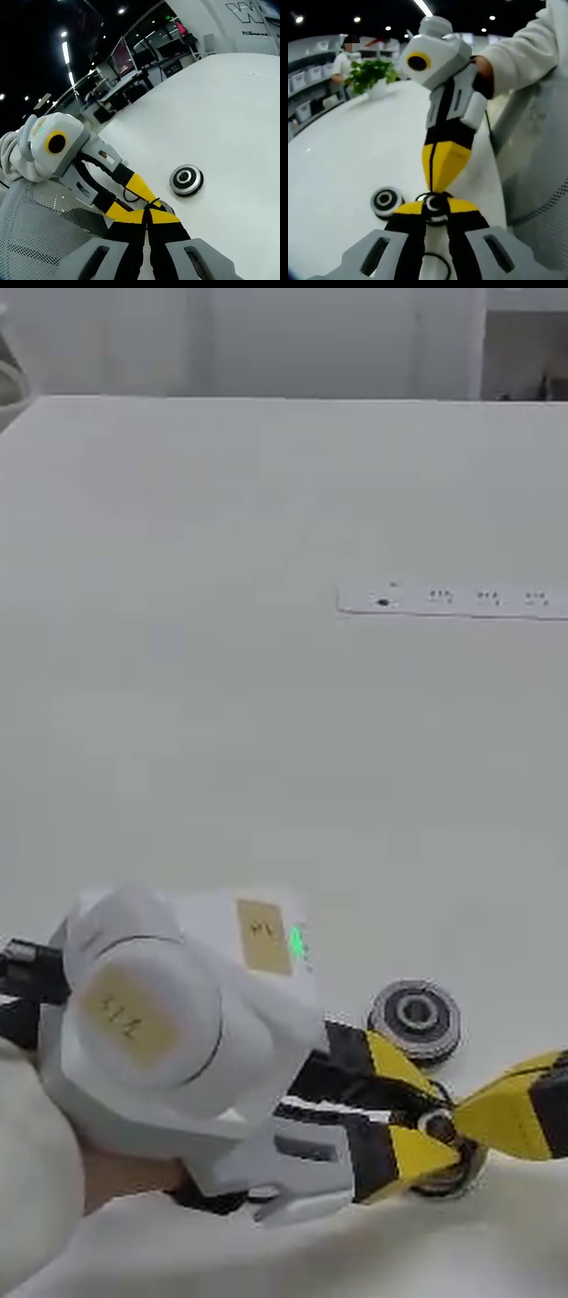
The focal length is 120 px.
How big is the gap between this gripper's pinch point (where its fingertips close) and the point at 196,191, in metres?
0.056

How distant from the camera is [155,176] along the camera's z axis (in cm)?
19.3

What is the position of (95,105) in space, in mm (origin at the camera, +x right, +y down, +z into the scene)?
(-1379, -1061, 3535)

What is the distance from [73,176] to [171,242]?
0.140m

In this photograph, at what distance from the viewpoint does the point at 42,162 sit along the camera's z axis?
0.106 m

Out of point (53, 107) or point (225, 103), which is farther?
point (53, 107)

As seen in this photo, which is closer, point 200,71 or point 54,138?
point 54,138

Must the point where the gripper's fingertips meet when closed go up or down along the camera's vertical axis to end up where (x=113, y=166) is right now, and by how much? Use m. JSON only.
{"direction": "up", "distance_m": 0.039}

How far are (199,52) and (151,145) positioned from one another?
8.112ft

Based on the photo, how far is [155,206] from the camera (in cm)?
12.6

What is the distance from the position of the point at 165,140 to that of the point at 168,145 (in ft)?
0.066

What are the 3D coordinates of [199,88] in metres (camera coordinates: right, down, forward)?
(0.187, -0.168, 0.341)

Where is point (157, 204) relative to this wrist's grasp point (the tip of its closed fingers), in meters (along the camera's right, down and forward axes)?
(0.007, 0.003, 0.004)

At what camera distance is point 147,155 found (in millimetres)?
243

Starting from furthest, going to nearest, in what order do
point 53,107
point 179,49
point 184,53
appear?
1. point 53,107
2. point 179,49
3. point 184,53

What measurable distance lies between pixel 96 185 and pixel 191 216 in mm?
125

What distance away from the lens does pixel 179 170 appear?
0.496 feet

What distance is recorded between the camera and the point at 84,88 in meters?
3.410

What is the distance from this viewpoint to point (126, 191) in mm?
202

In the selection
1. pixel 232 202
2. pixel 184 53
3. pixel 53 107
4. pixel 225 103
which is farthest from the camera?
pixel 53 107

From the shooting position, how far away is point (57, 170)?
0.413 feet

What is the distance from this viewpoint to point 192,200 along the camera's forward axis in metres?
0.129

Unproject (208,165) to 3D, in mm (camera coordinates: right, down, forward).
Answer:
(95, 35, 152)

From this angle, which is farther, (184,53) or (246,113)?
(184,53)

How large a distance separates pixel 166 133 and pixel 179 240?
0.227 m

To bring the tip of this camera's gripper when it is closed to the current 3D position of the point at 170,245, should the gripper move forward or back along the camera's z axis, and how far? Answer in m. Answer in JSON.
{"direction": "back", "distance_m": 0.077}

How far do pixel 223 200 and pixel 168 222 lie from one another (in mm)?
83
